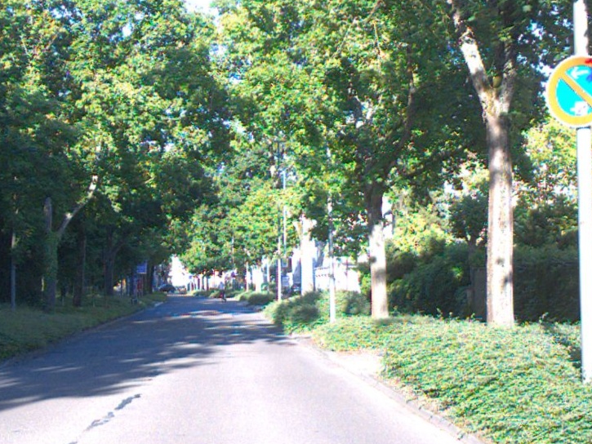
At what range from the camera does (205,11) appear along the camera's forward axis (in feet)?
174

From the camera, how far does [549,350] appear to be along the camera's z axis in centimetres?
1332

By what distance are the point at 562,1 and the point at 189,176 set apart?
61.4m

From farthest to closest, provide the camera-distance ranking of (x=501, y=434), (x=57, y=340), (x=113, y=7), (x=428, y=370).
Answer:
(x=113, y=7)
(x=57, y=340)
(x=428, y=370)
(x=501, y=434)

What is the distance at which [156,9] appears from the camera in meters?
50.4

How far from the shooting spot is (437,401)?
16000 millimetres

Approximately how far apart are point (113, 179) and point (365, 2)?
26885 mm

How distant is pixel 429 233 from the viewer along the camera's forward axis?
56.7m

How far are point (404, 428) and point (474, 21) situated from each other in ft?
26.6

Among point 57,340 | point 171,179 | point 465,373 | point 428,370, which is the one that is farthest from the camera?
point 171,179

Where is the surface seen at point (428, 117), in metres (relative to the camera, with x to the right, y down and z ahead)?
(3.05, -2.29, 30.53)

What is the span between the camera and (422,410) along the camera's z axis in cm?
1616

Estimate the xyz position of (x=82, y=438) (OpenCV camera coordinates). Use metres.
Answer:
(-2.15, 2.08, 13.16)

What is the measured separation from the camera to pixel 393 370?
2037 centimetres

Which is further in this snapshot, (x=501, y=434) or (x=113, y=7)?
(x=113, y=7)

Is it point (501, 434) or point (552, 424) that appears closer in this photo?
point (552, 424)

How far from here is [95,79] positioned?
163 ft

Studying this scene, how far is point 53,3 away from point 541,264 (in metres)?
28.2

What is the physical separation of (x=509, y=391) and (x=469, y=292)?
28.5 metres

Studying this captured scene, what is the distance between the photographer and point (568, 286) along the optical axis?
99.4 ft

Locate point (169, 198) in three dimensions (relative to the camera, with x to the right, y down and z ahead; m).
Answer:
(-6.27, -1.09, 65.21)

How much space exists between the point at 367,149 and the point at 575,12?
1415 cm

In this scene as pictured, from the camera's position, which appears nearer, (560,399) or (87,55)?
(560,399)
